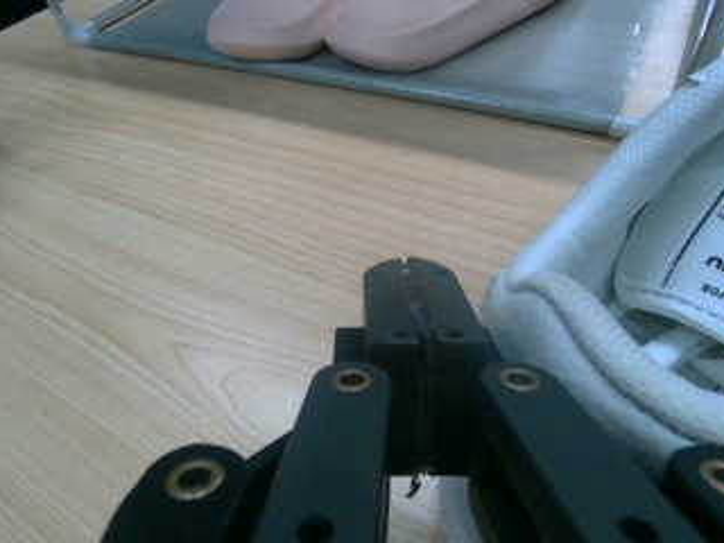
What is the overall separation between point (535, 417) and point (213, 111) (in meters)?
0.316

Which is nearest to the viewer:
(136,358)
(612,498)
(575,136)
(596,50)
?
(612,498)

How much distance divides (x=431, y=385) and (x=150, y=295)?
0.596 ft

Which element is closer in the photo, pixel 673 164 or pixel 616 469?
pixel 616 469

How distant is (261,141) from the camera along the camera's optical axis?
0.970 ft

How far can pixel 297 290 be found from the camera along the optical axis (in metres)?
0.216

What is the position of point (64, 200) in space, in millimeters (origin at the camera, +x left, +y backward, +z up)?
(171, -282, 41)

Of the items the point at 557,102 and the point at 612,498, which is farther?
the point at 557,102

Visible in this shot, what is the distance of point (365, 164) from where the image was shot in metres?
0.269

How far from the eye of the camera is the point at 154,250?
24.5cm

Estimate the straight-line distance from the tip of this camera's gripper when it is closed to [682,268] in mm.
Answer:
80

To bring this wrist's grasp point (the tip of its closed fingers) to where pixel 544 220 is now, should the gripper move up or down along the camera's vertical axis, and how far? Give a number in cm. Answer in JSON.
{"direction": "up", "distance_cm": 3.0}

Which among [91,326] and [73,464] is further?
[91,326]

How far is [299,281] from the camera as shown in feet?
0.720

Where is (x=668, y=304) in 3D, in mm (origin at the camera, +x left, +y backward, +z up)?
(-81, -129, -9)

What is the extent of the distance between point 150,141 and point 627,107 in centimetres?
28.5

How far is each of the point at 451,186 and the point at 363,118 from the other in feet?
0.271

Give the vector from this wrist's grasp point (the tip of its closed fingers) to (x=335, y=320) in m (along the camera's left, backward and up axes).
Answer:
(0.020, -0.091, -0.014)

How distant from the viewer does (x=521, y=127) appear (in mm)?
272

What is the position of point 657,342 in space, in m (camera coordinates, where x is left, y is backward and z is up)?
(-0.080, -0.133, -0.019)

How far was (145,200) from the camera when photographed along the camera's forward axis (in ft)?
0.893

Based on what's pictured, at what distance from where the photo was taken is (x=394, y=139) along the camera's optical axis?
0.281 meters

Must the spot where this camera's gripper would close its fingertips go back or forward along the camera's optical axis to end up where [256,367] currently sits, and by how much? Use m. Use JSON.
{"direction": "forward", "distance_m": 0.081}

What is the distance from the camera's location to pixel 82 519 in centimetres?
16.3

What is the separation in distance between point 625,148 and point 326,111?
9.05 inches

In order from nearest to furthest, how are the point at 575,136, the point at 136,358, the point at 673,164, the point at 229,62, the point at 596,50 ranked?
the point at 673,164
the point at 136,358
the point at 575,136
the point at 596,50
the point at 229,62

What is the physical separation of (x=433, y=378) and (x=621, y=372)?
0.094 ft
